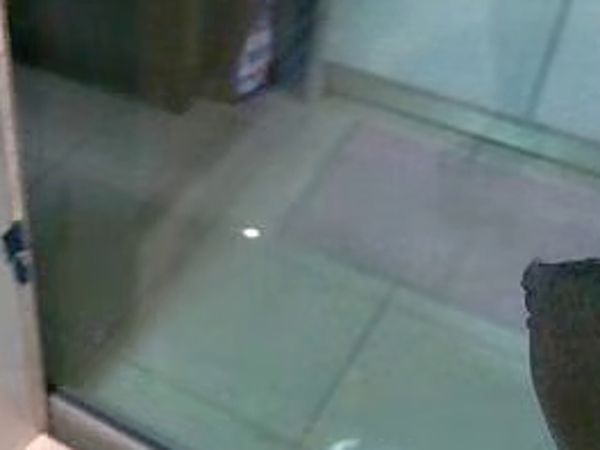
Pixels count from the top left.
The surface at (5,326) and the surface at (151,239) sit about 17.1 cm from each other.
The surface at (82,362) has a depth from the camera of 89.4 cm.
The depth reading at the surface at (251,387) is 81.9 cm.
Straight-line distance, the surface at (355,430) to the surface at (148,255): 23.0 cm.
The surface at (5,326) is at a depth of 82.5 cm.
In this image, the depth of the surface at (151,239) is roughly 77.9 cm.
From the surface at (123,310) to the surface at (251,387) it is 13.2 cm.
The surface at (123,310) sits 82.4 cm from the camera.
